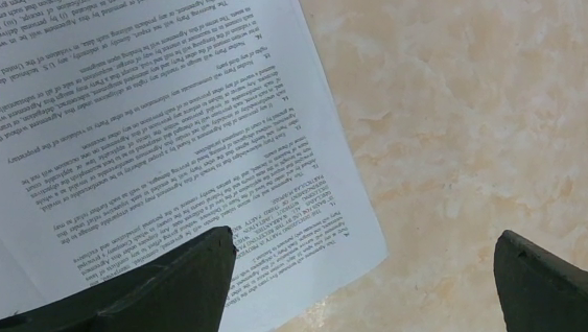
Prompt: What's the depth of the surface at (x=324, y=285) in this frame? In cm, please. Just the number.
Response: 33

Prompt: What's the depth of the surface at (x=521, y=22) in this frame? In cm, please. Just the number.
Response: 37

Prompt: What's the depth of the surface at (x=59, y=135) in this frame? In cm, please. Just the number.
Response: 28

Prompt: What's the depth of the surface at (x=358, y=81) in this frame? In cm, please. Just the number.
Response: 33

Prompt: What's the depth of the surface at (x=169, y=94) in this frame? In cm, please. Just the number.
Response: 29

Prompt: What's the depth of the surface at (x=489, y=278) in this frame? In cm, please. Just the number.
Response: 38

